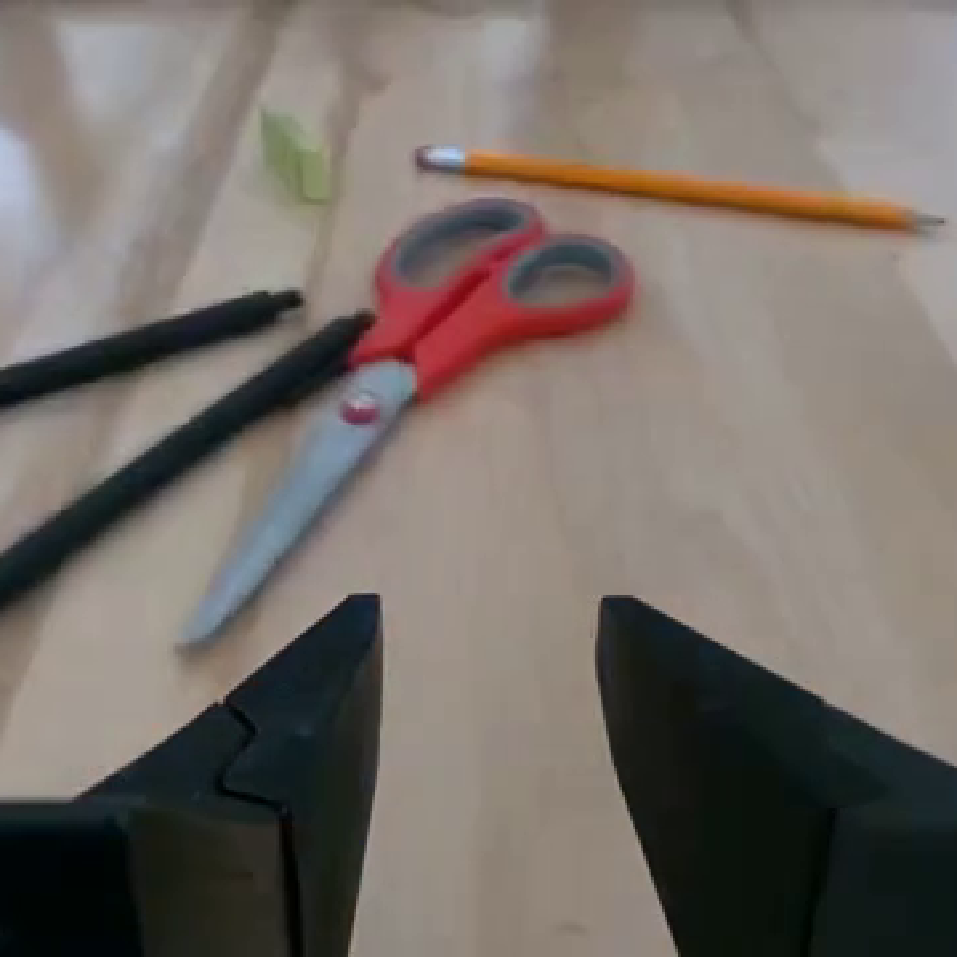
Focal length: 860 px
If the green eraser were in the middle of the frame, which direction, right or left, would the camera turn to put the red-handled scissors there instead?

Right

If this photo were mirrored by mistake, on which side of the red-handled scissors would the green eraser appear, left or right?

Right

